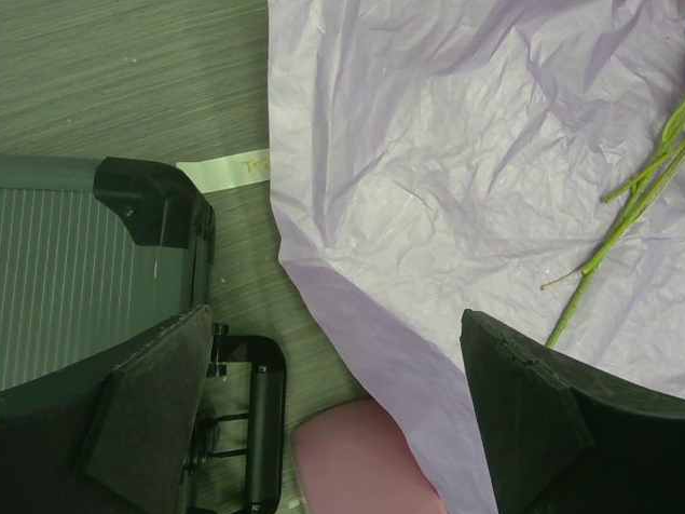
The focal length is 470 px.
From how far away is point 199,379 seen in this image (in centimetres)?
13.7

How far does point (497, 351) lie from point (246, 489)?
0.270 m

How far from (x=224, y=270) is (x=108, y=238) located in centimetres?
11.3

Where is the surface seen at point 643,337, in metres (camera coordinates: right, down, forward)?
(0.250, 0.067, 0.383)

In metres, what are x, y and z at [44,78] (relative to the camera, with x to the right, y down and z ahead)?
(-0.228, -0.137, 0.355)

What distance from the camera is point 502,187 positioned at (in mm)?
377

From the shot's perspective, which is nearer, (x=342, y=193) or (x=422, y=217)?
(x=342, y=193)

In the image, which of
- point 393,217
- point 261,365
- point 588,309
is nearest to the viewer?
point 261,365

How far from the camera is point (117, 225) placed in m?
0.250

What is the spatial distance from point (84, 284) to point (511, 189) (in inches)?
12.31

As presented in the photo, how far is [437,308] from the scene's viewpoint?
364 millimetres

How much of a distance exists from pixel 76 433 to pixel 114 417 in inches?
0.48

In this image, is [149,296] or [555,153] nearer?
[149,296]

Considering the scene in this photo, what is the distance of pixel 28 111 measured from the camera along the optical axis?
0.350 m

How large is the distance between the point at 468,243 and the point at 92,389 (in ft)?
1.064

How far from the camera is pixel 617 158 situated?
39.6cm

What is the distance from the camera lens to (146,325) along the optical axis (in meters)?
0.246

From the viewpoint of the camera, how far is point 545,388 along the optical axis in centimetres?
8.7

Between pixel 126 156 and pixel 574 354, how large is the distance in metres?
0.387

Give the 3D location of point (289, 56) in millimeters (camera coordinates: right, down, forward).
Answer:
(-33, -123, 286)

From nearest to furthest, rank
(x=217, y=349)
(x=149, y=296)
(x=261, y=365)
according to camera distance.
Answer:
(x=149, y=296) < (x=217, y=349) < (x=261, y=365)

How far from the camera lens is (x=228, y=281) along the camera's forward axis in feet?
1.159

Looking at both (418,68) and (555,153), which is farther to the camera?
(555,153)
